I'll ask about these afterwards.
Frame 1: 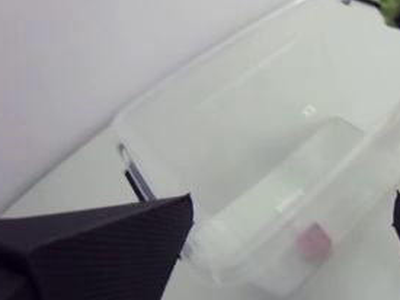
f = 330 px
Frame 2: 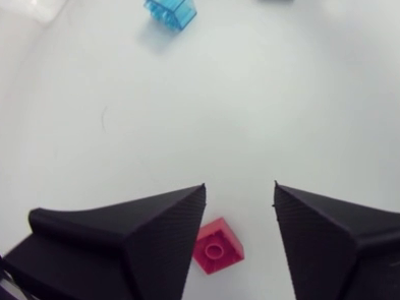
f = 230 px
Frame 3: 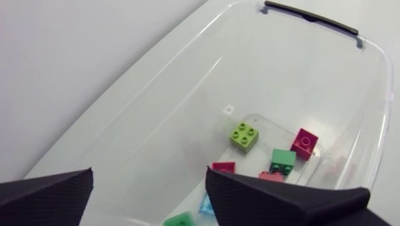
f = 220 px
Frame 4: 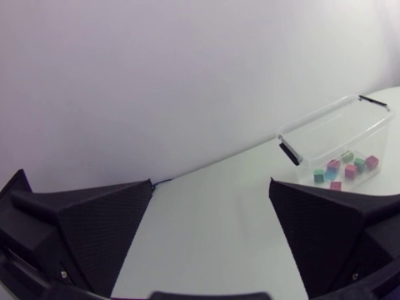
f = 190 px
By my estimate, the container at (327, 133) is 44 centimetres from the camera.
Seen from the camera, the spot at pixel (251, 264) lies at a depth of 35 centimetres.
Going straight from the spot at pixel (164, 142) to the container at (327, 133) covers 62 centimetres.
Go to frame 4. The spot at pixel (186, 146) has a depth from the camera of 80 centimetres.
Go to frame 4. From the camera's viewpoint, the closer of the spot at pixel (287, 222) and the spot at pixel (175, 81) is the spot at pixel (287, 222).
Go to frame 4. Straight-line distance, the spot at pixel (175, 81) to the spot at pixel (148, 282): 68 centimetres.
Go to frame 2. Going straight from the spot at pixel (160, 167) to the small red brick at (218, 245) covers 7 centimetres.
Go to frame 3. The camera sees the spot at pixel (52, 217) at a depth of 6 centimetres.
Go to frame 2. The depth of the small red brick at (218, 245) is 16 centimetres.
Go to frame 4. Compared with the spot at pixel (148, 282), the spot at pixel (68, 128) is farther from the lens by 35 centimetres.
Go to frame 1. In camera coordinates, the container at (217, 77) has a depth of 32 centimetres.
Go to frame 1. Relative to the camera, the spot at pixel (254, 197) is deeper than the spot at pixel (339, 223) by 11 centimetres.
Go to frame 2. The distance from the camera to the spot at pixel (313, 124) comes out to 16 centimetres.
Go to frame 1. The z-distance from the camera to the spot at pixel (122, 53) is 56 centimetres.
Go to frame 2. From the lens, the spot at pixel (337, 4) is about 14 centimetres away.
